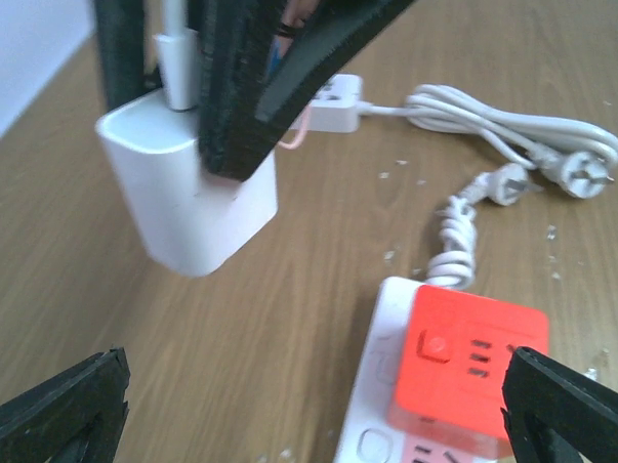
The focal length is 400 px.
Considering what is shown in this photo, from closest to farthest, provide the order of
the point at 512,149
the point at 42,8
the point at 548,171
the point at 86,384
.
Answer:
the point at 86,384 → the point at 548,171 → the point at 512,149 → the point at 42,8

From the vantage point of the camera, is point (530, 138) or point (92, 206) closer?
point (530, 138)

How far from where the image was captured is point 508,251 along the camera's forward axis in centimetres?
29.6

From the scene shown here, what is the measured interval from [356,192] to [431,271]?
0.104 meters

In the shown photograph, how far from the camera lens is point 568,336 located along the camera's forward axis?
25.7 centimetres

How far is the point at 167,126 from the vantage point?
9.6cm

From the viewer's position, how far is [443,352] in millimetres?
173

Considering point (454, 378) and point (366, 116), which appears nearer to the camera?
point (454, 378)

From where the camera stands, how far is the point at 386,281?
0.867ft

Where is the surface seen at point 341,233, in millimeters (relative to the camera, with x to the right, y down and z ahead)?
(26, 1, 323)

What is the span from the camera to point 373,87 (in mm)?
419

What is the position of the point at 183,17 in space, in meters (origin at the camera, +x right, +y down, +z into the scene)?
(-0.029, -0.050, 0.093)

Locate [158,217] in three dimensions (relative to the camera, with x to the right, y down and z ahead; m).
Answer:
(-0.038, -0.004, 0.103)

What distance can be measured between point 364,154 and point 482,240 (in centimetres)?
12.9

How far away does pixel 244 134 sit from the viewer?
0.091 metres

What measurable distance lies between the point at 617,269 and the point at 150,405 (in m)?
0.334

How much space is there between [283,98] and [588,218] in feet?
0.995

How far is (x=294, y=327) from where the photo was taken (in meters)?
0.284

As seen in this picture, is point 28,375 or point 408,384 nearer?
point 408,384

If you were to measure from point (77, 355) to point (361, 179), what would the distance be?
0.262m

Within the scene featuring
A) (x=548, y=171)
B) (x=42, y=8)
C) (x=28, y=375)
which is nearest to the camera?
(x=28, y=375)

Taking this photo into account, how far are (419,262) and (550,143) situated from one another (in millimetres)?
142

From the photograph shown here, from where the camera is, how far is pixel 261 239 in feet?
1.082
